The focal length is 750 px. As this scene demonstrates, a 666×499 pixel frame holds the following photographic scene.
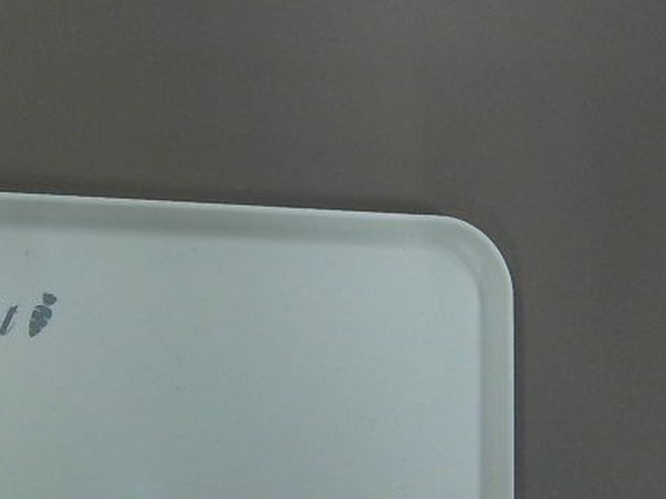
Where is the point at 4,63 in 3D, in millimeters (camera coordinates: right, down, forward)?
(-128, -73, 286)

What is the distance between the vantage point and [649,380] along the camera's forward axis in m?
0.365

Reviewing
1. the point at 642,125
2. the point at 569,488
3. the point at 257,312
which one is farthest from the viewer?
the point at 642,125

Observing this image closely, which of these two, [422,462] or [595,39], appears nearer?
[422,462]

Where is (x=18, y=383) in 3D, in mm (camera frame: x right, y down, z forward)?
(-118, 50, 280)

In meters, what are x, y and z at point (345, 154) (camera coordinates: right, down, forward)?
(0.005, -0.042, 0.326)

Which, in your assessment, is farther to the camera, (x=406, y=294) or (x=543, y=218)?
(x=543, y=218)

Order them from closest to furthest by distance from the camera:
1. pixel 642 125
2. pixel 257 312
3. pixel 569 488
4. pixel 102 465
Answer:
pixel 102 465 < pixel 257 312 < pixel 569 488 < pixel 642 125

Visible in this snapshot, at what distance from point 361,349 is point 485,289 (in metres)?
0.064

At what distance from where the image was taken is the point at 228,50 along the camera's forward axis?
312 millimetres

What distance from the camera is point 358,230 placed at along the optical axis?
1.061 ft

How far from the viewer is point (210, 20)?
0.311 meters

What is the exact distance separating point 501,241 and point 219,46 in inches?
6.03

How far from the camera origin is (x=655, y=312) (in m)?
0.369

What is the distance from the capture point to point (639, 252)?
0.368 m

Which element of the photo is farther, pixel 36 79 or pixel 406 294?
pixel 406 294

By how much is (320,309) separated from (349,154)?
68 millimetres

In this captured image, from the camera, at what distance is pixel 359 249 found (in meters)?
0.324

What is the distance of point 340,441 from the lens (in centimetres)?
31.6

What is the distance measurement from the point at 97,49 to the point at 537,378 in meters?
0.239

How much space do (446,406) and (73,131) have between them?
19.4cm

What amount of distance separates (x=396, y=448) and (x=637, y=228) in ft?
0.520

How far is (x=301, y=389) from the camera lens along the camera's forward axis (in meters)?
0.313
